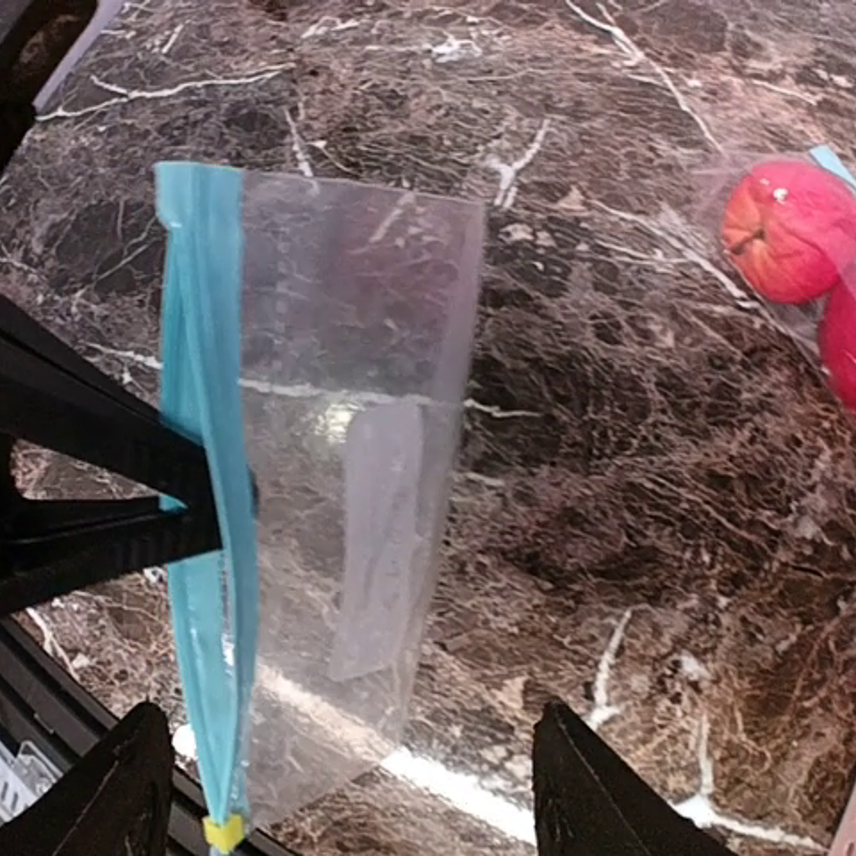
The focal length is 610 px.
jaw alignment to the red fruit near (x=792, y=218) - right: 0.18 metres, up: 0.08 metres
